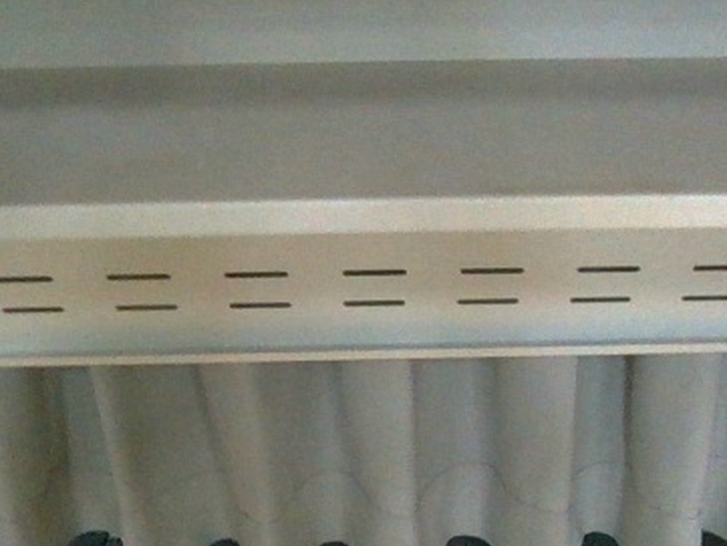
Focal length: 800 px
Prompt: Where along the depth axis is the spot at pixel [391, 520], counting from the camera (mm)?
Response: It's about 733 mm away.

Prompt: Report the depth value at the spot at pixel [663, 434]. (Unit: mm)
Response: Depth: 709 mm.

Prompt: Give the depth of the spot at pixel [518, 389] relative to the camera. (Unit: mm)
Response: 702 mm.

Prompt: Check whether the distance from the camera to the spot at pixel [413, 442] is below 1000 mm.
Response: Yes.

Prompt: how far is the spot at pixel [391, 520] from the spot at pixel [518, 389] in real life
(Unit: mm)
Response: ~172 mm

